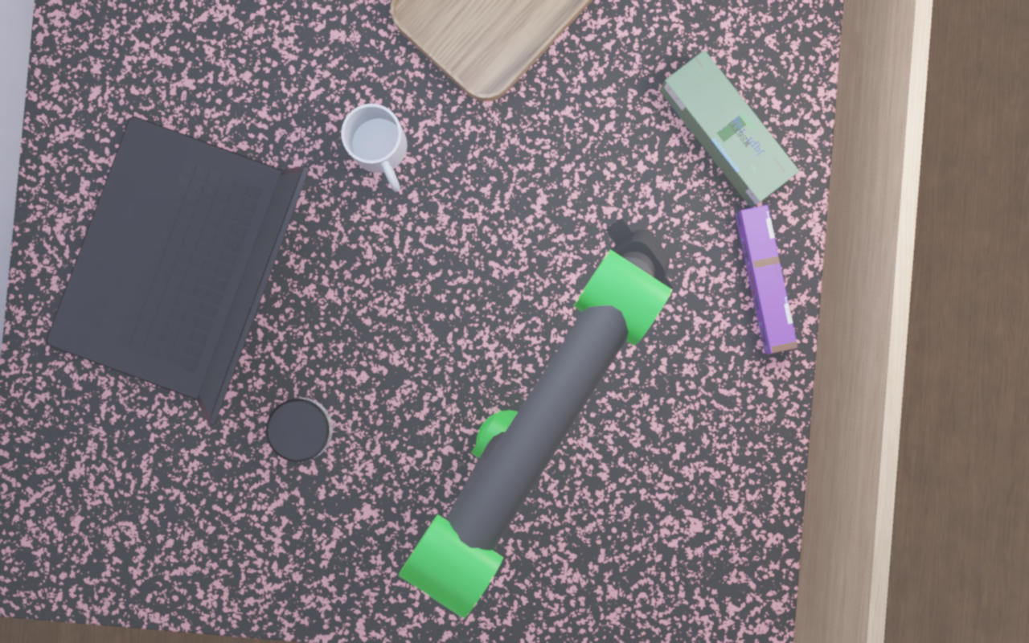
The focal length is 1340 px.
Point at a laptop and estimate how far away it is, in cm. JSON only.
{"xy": [176, 262], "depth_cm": 180.1}
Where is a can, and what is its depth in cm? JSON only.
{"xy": [299, 429], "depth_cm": 177.2}
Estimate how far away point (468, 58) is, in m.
1.817
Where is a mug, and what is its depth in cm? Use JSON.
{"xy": [375, 140], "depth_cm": 181.3}
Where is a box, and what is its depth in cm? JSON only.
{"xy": [766, 280], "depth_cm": 176.4}
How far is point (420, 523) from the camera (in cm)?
180.3
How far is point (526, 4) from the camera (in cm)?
181.9
